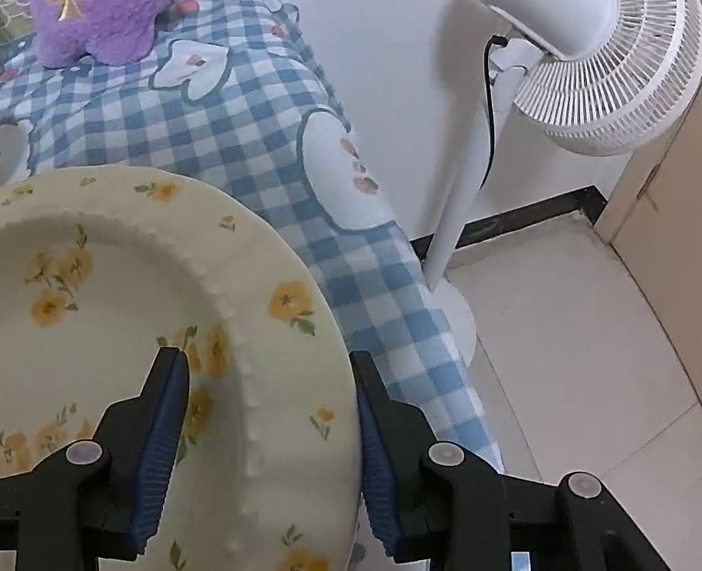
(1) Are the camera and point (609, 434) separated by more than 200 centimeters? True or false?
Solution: False.
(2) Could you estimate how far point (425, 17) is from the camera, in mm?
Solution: 567 millimeters.
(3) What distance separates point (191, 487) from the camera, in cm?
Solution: 10.9 centimeters.
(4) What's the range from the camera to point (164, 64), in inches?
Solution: 13.0 inches.
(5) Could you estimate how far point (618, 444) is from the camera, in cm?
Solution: 92.3 centimeters.
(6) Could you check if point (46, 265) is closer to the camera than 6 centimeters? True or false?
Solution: False.
